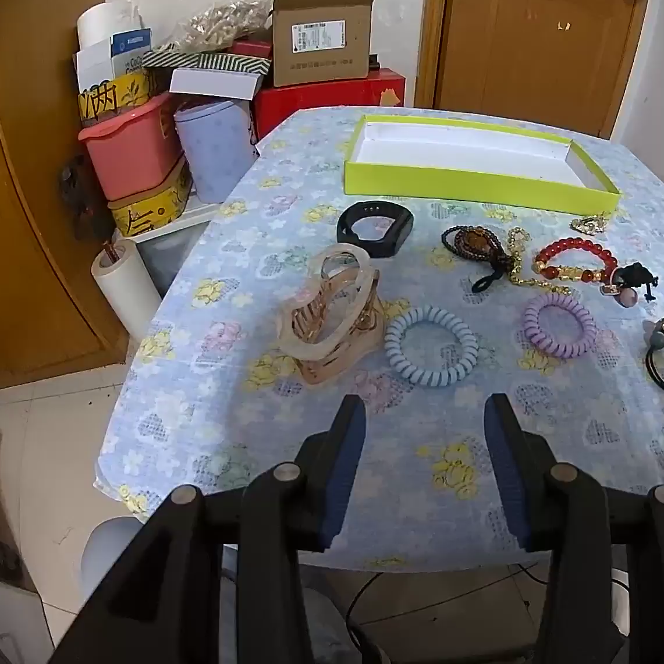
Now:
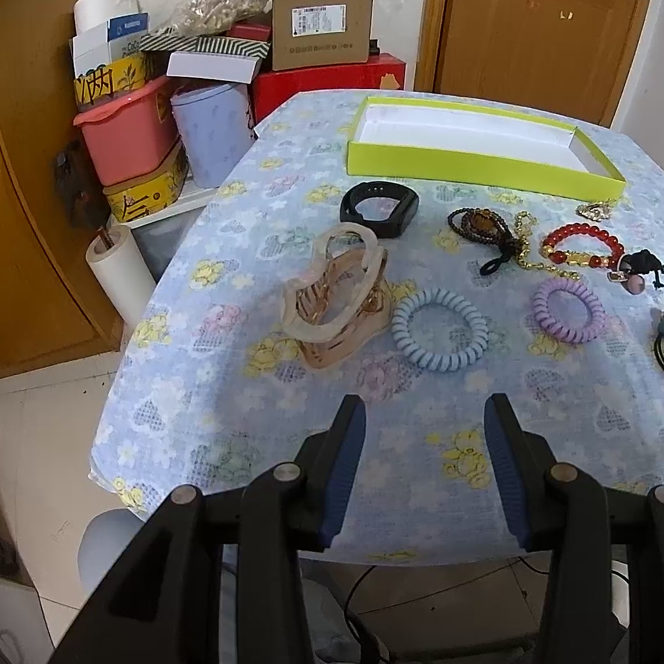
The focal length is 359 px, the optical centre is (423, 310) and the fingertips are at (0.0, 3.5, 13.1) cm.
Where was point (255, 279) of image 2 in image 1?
[255, 297]
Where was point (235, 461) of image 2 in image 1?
[235, 471]
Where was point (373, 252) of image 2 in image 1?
[365, 272]
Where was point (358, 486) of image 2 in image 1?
[355, 490]
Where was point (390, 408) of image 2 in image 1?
[382, 421]
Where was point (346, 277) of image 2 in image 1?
[341, 296]
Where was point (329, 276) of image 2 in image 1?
[325, 295]
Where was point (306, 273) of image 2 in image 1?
[302, 293]
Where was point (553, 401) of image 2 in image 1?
[541, 416]
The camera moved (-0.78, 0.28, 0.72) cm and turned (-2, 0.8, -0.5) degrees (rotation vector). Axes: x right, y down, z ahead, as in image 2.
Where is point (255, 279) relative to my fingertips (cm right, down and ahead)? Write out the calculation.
Same point in image 1: (255, 297)
Lens distortion: too large to triangulate
Depth ≈ 21.3 cm
Right of the camera ≈ -10.8 cm
Down from the camera ≈ -2.1 cm
From the fingertips = (right, down, depth) − fingertips = (-10.8, -2.1, 21.3) − (0.0, 3.5, 13.1) = (-10.8, -5.6, 8.2) cm
Is that point where the fingertips would close? no
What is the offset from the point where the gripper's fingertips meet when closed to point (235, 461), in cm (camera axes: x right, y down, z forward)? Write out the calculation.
Same point in image 1: (235, 471)
Lens distortion: too large to triangulate
Depth ≈ 13.8 cm
Right of the camera ≈ -8.6 cm
Down from the camera ≈ 6.9 cm
From the fingertips = (right, down, depth) − fingertips = (-8.6, 6.9, 13.8) − (0.0, 3.5, 13.1) = (-8.6, 3.4, 0.7) cm
Is that point where the fingertips would close? no
